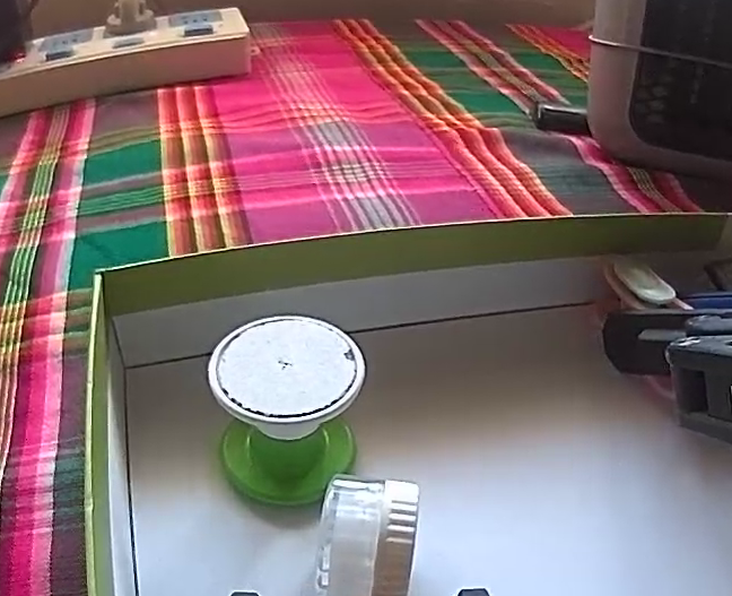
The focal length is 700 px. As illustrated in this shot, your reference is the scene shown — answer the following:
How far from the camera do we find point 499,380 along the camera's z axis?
195 millimetres

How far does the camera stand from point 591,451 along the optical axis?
6.90 inches

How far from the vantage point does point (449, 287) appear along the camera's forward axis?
205 mm

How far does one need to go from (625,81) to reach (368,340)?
7.31 inches

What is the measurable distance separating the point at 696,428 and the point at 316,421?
0.076m

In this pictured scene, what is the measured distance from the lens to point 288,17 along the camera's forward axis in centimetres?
54.8

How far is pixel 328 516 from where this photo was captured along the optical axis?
0.126 meters

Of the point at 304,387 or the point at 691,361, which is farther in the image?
the point at 304,387

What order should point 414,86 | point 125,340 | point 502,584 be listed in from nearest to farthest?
point 502,584 < point 125,340 < point 414,86

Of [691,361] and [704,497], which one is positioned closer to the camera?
[691,361]

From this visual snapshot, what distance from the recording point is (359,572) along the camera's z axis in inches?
4.77

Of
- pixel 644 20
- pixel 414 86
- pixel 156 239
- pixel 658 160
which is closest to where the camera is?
pixel 156 239

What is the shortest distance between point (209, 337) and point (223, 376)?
0.049m

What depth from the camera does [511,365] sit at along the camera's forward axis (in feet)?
0.655

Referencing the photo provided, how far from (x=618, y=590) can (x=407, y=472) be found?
0.059m

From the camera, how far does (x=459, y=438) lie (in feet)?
0.581

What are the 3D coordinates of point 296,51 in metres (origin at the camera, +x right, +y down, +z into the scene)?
(-0.044, -0.162, 0.435)

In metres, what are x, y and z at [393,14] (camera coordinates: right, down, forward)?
(0.022, -0.231, 0.532)

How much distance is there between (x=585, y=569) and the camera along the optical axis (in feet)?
0.483

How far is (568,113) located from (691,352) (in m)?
0.257

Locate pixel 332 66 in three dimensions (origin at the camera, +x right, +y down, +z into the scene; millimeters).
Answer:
(-20, -144, 413)

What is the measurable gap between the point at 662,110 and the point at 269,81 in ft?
0.700

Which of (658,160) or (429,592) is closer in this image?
(429,592)
